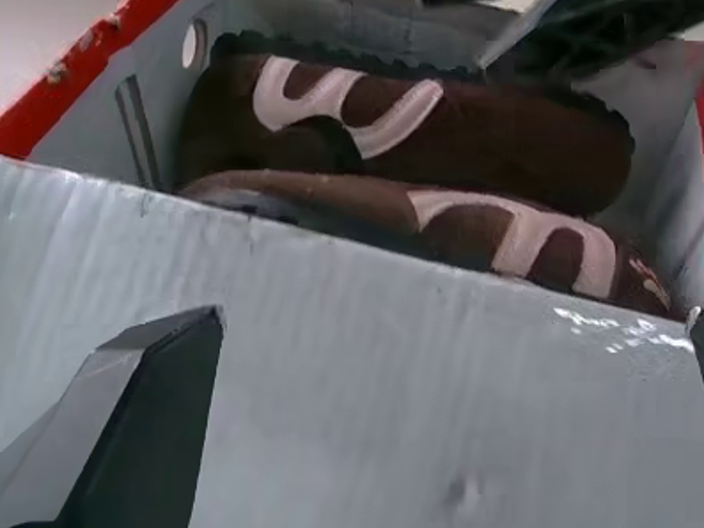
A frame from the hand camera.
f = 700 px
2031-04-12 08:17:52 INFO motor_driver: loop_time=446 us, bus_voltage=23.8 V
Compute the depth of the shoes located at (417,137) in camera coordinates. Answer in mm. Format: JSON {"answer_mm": 204}
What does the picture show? A close view from a gripper shows a pair of dark brown shoes with pale pink curved markings inside a grey box with red edges.
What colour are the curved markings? Pale pink
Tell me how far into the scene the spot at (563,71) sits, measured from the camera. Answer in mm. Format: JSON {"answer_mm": 173}
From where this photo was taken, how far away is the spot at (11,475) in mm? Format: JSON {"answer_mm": 64}
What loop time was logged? The logged loop time was 446 us.
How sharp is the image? It is somewhat soft and grainy, with little fine detail.
